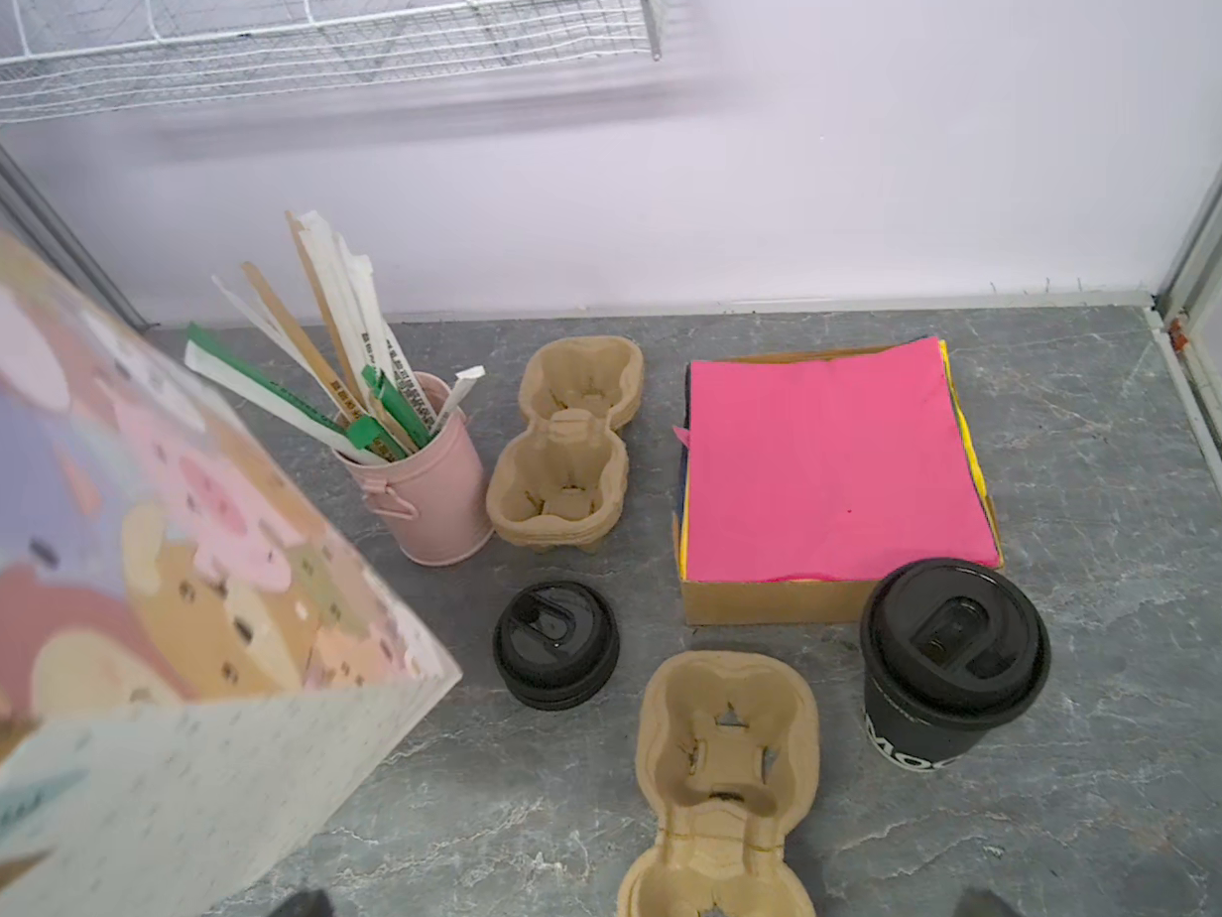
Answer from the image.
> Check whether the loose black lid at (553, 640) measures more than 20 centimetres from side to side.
No.
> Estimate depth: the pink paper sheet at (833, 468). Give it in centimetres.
Estimated at 49.7 centimetres.
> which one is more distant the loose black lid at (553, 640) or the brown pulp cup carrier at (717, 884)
That would be the loose black lid.
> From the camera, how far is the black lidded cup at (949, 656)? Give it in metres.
The camera is 0.331 metres from the black lidded cup at (949, 656).
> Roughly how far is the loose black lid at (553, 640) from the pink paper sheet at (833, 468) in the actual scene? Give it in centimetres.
About 23.6 centimetres, straight-line.
